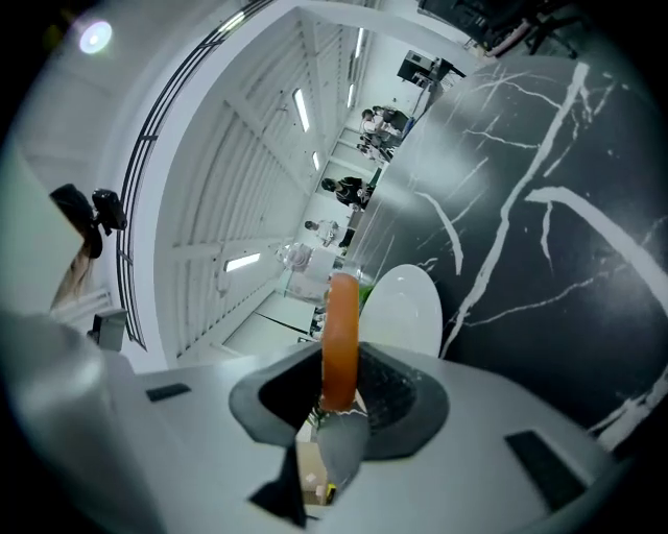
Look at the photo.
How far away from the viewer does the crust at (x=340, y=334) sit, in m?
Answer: ~0.094 metres.
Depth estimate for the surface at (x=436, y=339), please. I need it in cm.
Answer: ~9.2 centimetres.
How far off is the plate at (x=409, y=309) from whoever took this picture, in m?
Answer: ~0.141 metres.
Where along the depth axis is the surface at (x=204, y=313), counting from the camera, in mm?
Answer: ~2465 millimetres.
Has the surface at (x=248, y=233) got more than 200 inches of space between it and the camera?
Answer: No.
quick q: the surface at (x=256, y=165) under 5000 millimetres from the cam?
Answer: Yes.
